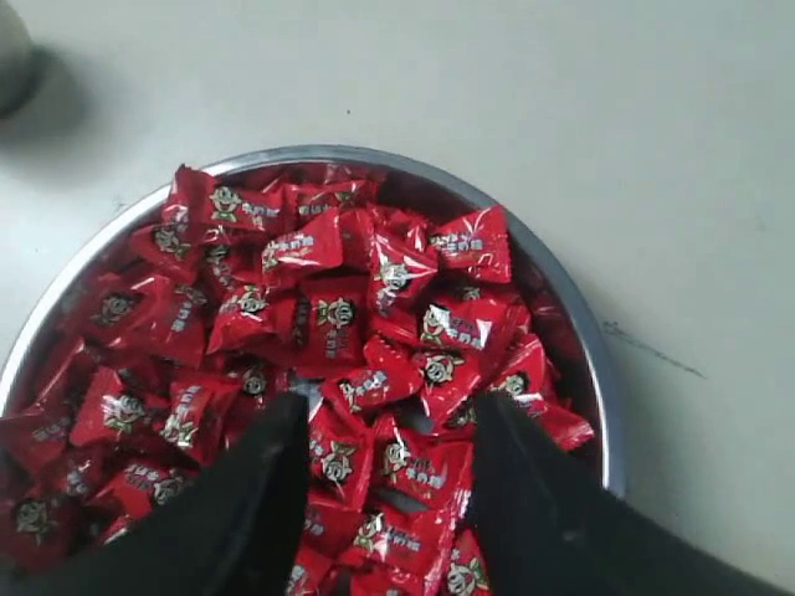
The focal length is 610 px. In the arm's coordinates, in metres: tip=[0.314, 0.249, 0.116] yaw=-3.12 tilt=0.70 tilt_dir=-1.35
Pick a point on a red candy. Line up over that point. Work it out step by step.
Red candy: at (470, 242)
Spot straight below the gripper: (436, 458)
Error right in the picture ≈ 0.016 m
Error up in the picture ≈ 0.080 m
Picture right, in the arm's axes = (cos(yaw), sin(yaw)) = (cos(-3.12), sin(-3.12)) = (-1.000, -0.022)
Picture up, in the arm's axes = (-sin(yaw), cos(yaw)) = (0.022, -1.000)
Move = error right * picture right + error up * picture up = 0.016 * (-1.000, -0.022) + 0.080 * (0.022, -1.000) = (-0.014, -0.080) m
Target = tip + move = (0.314, 0.249) + (-0.014, -0.080) = (0.300, 0.169) m
Distance to move = sqrt((-0.014)^2 + (-0.080)^2) = 0.081 m
Already lined up (within 0.02 m)? 0.081 >= 0.02, so no
